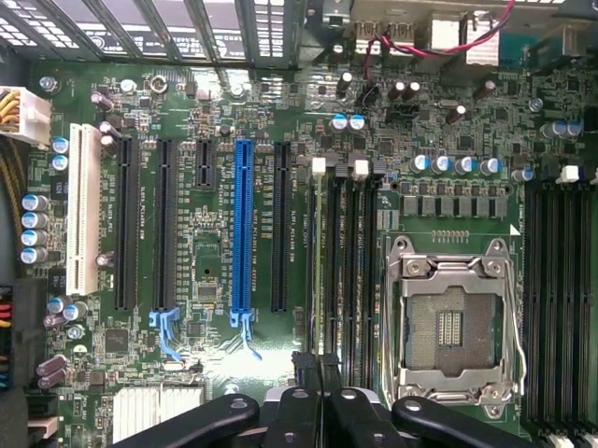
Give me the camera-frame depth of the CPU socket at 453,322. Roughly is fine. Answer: 20 centimeters
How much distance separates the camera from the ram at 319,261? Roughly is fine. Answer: 20 centimeters
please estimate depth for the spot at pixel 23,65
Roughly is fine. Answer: 19 centimeters
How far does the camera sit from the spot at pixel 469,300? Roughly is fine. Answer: 20 centimeters
